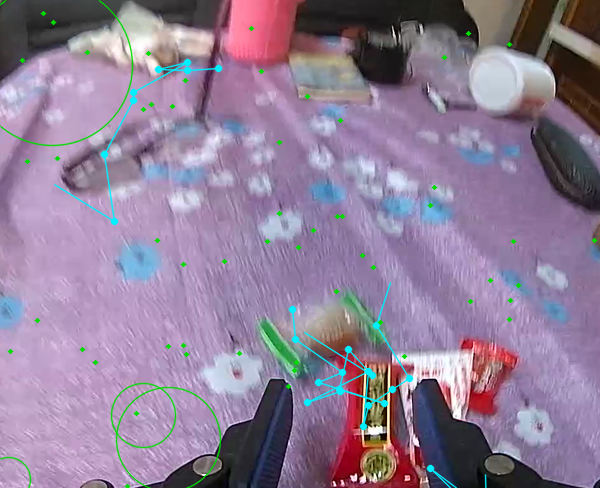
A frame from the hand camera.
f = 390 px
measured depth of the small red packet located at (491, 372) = 162 millimeters
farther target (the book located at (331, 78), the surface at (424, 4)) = the surface at (424, 4)
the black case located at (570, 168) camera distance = 309 millimeters
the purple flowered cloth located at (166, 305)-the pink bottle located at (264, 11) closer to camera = the purple flowered cloth
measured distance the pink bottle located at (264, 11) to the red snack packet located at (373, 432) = 431 millimeters
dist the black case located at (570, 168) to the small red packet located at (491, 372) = 264 millimeters
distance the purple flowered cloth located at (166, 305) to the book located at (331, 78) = 328 millimeters
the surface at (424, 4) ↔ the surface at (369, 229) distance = 1413 millimeters
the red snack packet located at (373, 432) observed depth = 139 millimeters
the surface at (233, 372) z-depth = 166 millimeters
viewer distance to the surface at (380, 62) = 428 millimeters
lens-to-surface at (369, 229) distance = 238 millimeters
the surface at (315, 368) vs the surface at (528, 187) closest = the surface at (315, 368)
